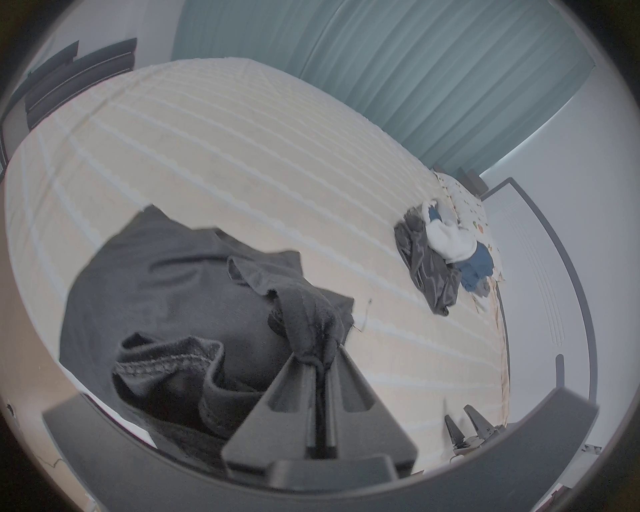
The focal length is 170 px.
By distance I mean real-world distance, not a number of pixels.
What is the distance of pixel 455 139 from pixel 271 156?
1579 mm

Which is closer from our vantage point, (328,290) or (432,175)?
(328,290)

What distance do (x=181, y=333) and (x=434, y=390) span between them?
0.404 metres

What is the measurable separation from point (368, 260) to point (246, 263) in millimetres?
204

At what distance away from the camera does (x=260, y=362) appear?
13.9cm

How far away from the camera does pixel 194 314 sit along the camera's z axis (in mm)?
132

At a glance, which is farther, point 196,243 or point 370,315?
point 370,315

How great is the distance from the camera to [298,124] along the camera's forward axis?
417 millimetres

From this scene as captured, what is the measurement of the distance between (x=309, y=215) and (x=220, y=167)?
0.548ft

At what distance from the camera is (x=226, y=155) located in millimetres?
255

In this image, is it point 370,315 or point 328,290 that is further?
point 370,315

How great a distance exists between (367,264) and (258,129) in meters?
0.376

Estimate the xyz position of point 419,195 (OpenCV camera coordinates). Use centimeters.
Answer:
(38.5, -23.2, 58.9)

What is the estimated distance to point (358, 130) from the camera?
2.109 ft

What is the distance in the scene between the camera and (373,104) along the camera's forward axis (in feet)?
3.345

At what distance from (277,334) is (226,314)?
0.172 ft

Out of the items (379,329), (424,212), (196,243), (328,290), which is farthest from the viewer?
(424,212)

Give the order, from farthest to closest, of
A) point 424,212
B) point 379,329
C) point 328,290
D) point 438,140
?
point 438,140 → point 424,212 → point 379,329 → point 328,290

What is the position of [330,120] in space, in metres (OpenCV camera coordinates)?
(0.044, -0.512, 0.551)

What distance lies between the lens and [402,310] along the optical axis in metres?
0.283

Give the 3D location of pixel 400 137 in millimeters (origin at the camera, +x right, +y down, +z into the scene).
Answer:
(661, -965, 1156)

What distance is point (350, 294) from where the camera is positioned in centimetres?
24.7

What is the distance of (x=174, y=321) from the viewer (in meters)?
0.120
